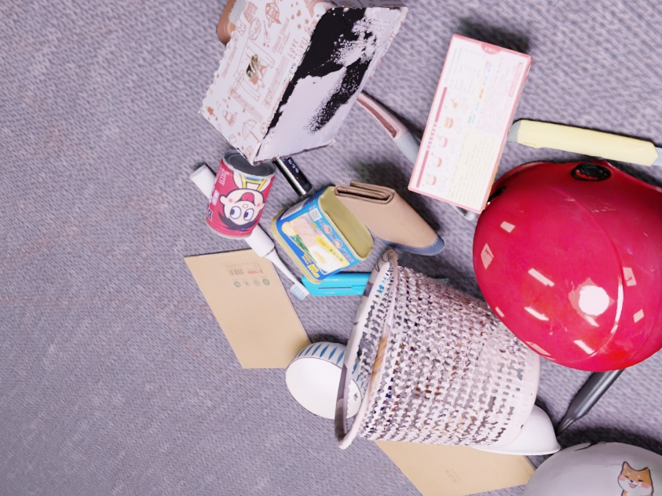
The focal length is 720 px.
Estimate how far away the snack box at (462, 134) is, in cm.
69.2
